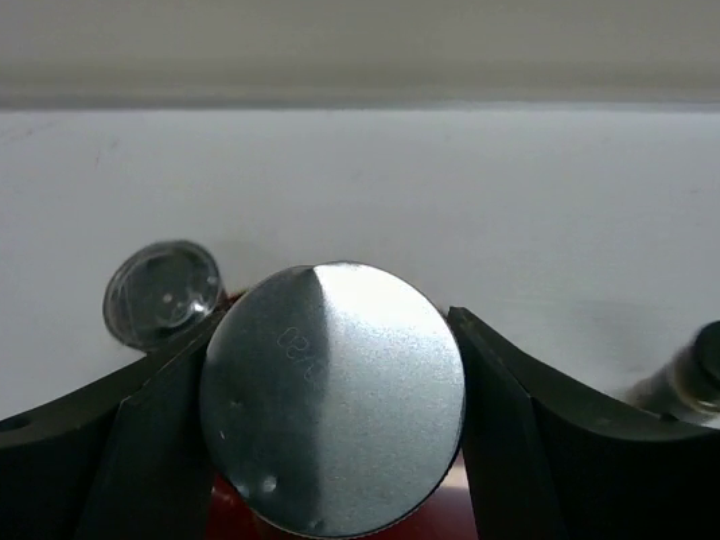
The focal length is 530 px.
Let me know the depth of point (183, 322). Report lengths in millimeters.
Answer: 257 mm.
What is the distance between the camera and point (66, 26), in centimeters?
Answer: 49 cm.
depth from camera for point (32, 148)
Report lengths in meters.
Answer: 0.52 m.
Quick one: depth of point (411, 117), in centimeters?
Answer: 49 cm.
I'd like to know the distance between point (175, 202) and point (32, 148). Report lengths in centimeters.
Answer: 18 cm.
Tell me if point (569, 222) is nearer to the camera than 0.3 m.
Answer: No.
